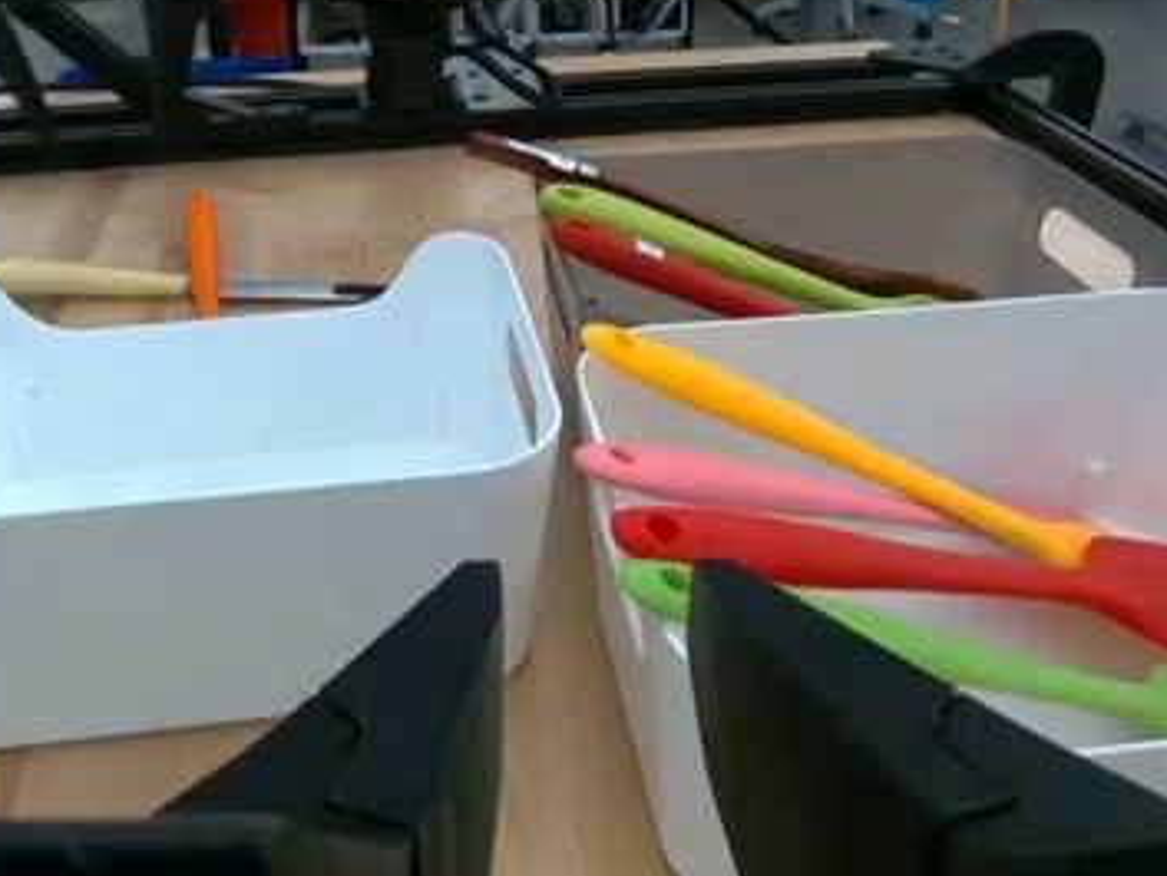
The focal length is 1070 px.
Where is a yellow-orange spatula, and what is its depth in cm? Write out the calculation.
Pixel: (831, 441)
Endpoints: (582, 333), (1083, 550)
Size in pixels = sqrt((1083 - 582)**2 + (550 - 333)**2) = 546 px
True size ~ 15.4 cm
Distance = focal length * true size / size in pixels = 1070 * 15.4 / 546 = 30.2 cm
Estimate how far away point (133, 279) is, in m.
0.511
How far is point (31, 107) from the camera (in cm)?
46.1
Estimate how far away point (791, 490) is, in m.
0.269
